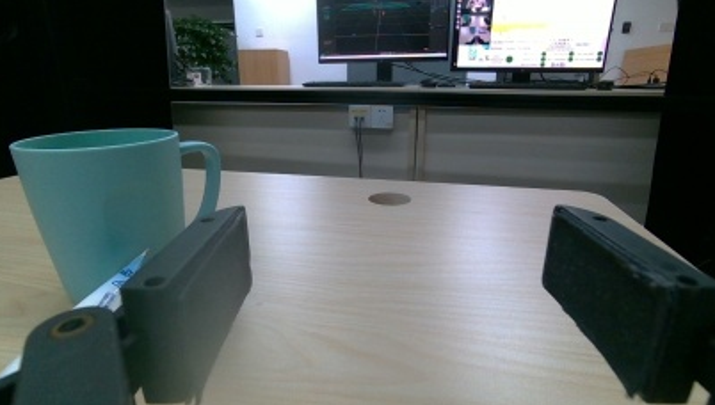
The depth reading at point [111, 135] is 27.5 centimetres.
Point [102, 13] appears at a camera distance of 116.9 centimetres.
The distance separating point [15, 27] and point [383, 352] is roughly 145.6 centimetres.
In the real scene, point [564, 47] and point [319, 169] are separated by 104.8 centimetres, point to point.
